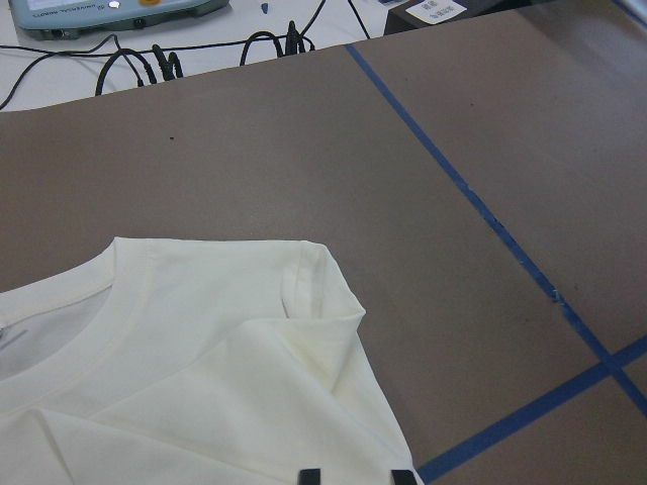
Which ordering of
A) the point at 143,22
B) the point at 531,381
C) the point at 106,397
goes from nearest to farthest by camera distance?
the point at 106,397 < the point at 531,381 < the point at 143,22

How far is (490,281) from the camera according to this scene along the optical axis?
1.163 feet

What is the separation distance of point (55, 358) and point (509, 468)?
283mm

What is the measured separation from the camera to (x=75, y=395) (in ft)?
0.910

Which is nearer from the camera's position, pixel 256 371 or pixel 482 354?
pixel 256 371

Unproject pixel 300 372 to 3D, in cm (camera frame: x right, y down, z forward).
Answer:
(-1.4, 7.6, 28.0)

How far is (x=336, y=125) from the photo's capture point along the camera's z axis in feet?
1.446

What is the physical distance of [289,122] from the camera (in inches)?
17.19

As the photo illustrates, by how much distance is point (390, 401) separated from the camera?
0.969 feet

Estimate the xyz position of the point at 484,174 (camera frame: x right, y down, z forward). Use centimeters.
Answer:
(14.4, -6.4, 42.2)

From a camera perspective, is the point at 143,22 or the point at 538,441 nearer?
the point at 538,441

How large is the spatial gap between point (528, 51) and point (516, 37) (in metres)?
0.028

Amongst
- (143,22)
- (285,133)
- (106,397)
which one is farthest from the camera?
(143,22)

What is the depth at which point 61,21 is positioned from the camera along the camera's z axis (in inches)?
24.79

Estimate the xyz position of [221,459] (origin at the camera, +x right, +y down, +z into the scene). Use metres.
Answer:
(-0.057, 0.120, 0.264)

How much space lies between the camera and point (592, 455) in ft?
0.941

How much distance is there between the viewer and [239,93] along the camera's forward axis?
454 millimetres

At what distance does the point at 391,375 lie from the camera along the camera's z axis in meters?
0.305

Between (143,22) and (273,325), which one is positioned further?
(143,22)

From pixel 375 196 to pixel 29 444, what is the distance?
28.9 centimetres

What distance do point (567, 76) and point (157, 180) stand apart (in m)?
0.453

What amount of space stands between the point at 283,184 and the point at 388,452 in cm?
22.2

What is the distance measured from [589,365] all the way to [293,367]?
20.5 centimetres
